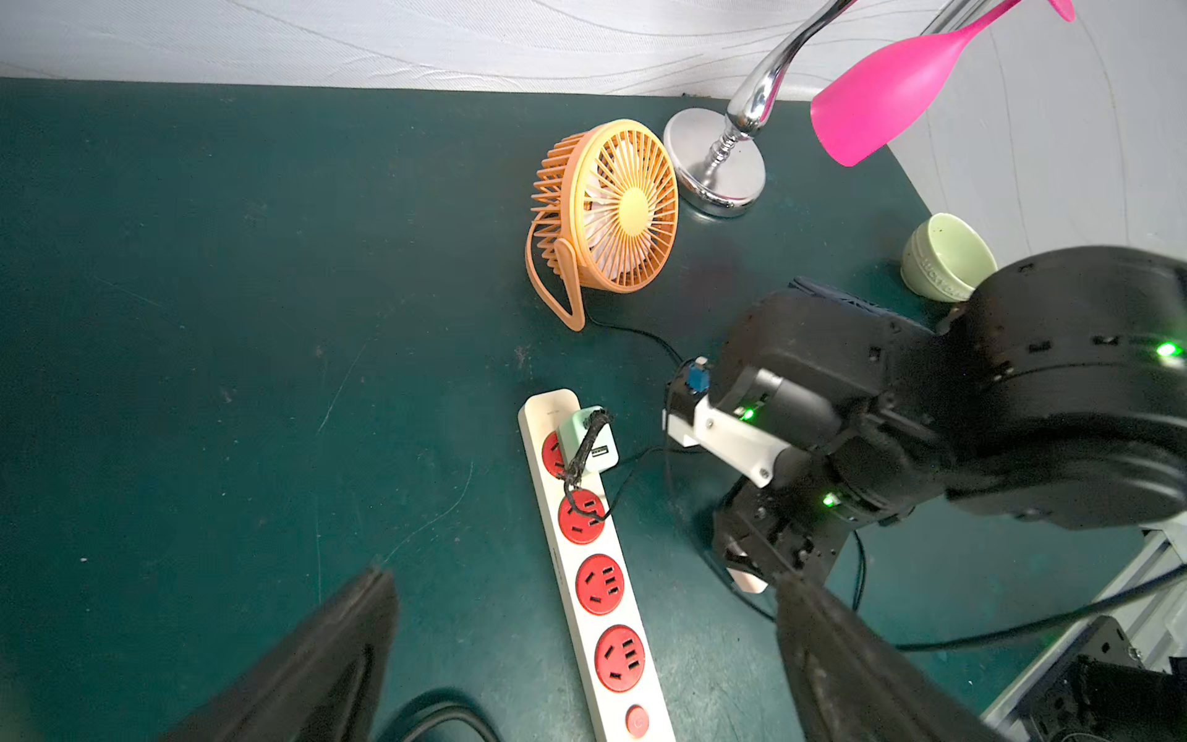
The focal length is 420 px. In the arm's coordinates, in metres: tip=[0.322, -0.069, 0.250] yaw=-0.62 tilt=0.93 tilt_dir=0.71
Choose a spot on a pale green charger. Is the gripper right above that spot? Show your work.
Pale green charger: pixel (604, 459)
Going straight down, the gripper lands at: (489, 570)
Offset right in the picture ≈ 0.062 m
Offset up in the picture ≈ 0.064 m
Picture right, in the arm's axes = (cos(yaw), sin(yaw)) = (cos(-0.62), sin(-0.62)) = (0.814, -0.581)
Picture up, in the arm's axes = (-sin(yaw), cos(yaw)) = (0.581, 0.814)
Move = offset right × picture right + offset up × picture up = 0.062 × (0.814, -0.581) + 0.064 × (0.581, 0.814) = (0.088, 0.016) m
Target = tip + move = (0.322, -0.069) + (0.088, 0.016) = (0.410, -0.053) m
Distance to move = √(0.088² + 0.016²) = 0.089 m
Lined up (within 0.02 m)? 0.089 ≥ 0.02, so no
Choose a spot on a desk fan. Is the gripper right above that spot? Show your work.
Desk fan: pixel (609, 209)
Going straight down, the gripper lands at: (489, 570)
Offset right in the picture ≈ 0.063 m
Offset up in the picture ≈ 0.245 m
Picture right, in the arm's axes = (cos(yaw), sin(yaw)) = (cos(-0.62), sin(-0.62)) = (0.814, -0.581)
Picture up, in the arm's axes = (-sin(yaw), cos(yaw)) = (0.581, 0.814)
Move = offset right × picture right + offset up × picture up = 0.063 × (0.814, -0.581) + 0.245 × (0.581, 0.814) = (0.194, 0.163) m
Target = tip + move = (0.322, -0.069) + (0.194, 0.163) = (0.516, 0.094) m
Distance to move = √(0.194² + 0.163²) = 0.253 m
Lined up (within 0.02 m)? 0.253 ≥ 0.02, so no
